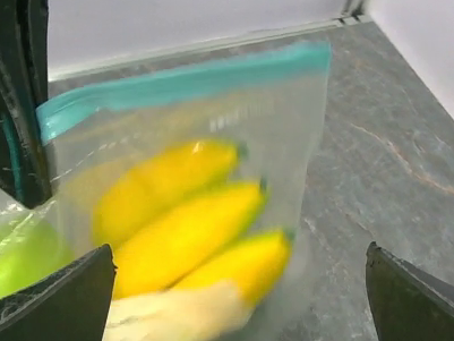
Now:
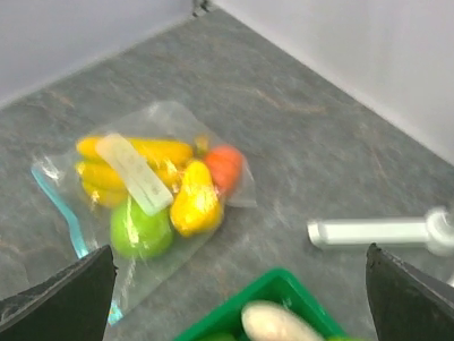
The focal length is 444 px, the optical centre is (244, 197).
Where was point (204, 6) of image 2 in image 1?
[356, 13]
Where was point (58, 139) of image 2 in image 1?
hidden
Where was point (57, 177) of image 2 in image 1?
hidden
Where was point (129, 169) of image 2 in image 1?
hidden
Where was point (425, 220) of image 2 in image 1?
out of view
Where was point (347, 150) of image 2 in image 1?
out of view
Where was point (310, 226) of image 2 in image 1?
out of view
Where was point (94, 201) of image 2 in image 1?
hidden
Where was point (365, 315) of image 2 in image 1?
out of view
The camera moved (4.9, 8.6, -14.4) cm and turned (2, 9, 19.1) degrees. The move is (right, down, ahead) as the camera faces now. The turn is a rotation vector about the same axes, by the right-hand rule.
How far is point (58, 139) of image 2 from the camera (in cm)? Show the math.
In image 1: hidden, so can't triangulate
Depth by eye ≈ 68.5 cm
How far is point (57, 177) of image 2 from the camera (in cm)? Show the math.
In image 1: hidden, so can't triangulate
Depth by eye ≈ 64.2 cm
